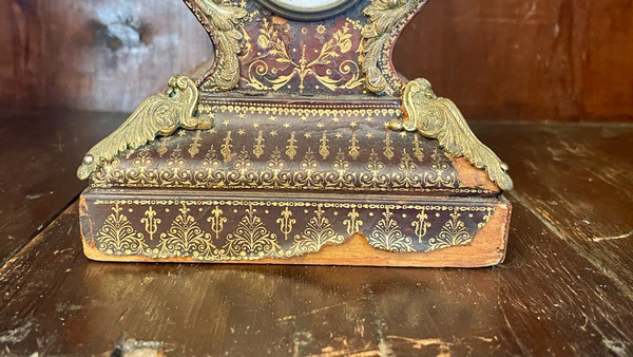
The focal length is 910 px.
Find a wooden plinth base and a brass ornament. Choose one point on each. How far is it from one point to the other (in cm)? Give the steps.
Wooden plinth base: at (266, 214), depth ≈ 38.1 cm
Brass ornament: at (149, 124), depth ≈ 38.9 cm
Offset in the image plane ≈ 6.3 cm
Depth offset = 38.9 - 38.1 = 0.8 cm
Straight-line distance = √(offset in the image plane² + depth offset²) = √(6.3² + 0.8²) = 6.4 cm
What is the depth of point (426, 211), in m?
0.379
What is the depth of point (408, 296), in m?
0.364
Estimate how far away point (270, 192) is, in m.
0.380
